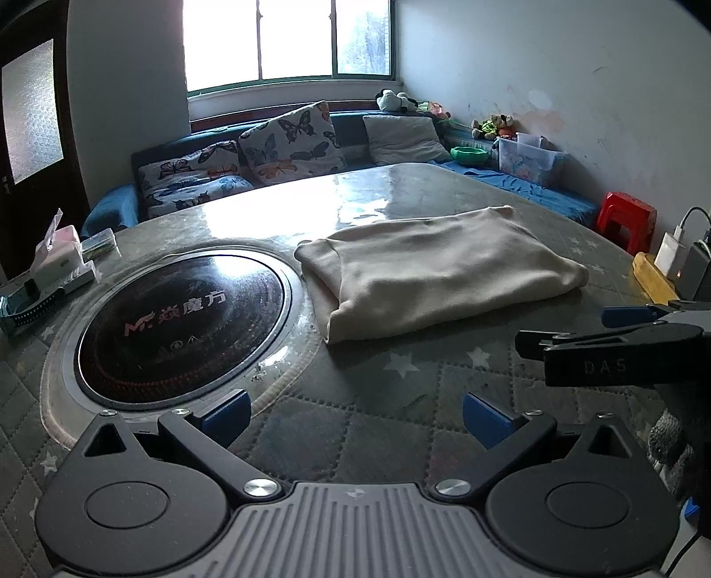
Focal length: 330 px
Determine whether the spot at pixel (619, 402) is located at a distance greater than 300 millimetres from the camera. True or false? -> False
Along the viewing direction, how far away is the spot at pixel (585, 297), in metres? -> ~0.291 metres
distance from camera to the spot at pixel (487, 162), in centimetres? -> ~206.7 centimetres
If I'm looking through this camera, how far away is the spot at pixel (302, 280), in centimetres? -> ~32.3 centimetres
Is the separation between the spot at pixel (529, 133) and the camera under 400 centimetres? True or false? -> True
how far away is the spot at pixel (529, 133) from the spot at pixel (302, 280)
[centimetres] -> ~238.2 centimetres
